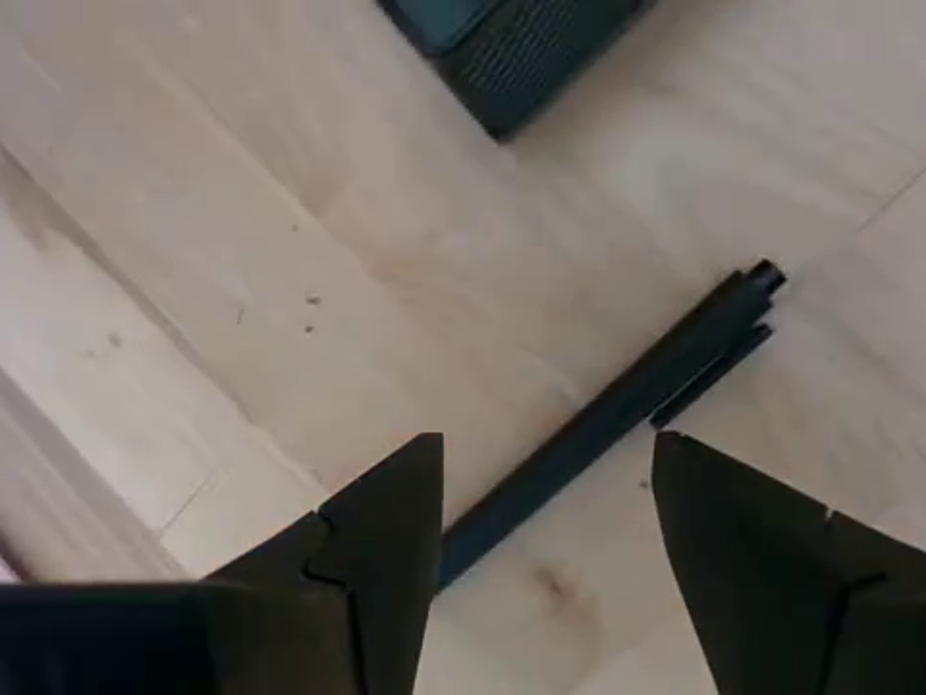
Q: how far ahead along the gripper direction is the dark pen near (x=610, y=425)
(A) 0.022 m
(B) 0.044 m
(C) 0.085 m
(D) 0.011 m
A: (A)
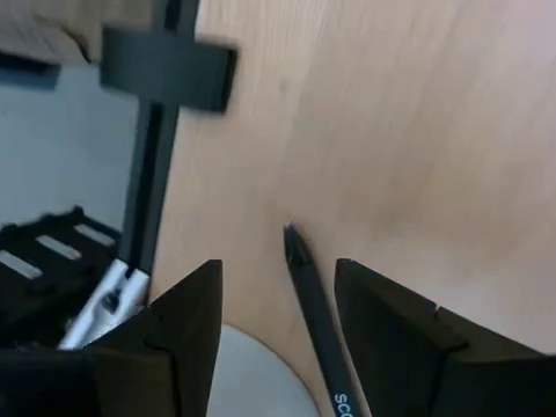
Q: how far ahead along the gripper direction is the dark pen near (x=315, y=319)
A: 0.015 m
